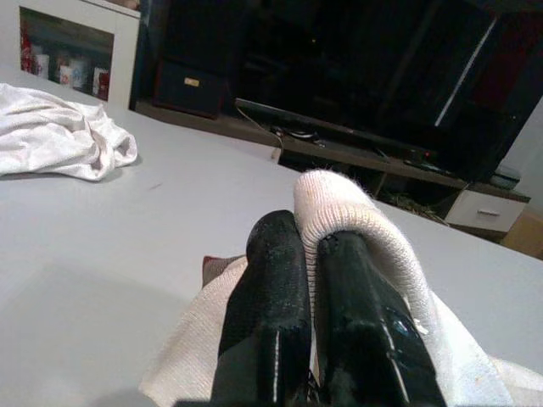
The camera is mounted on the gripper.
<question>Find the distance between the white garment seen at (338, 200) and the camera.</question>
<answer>It's 8.4 cm away.</answer>
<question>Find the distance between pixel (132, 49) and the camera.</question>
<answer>It's 108.1 cm away.</answer>
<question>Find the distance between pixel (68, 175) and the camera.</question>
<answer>It's 39.1 cm away.</answer>
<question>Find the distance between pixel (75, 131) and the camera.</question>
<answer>It's 41.1 cm away.</answer>
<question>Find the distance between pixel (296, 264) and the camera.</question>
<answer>It's 7.0 cm away.</answer>
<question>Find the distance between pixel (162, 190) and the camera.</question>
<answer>It's 43.2 cm away.</answer>
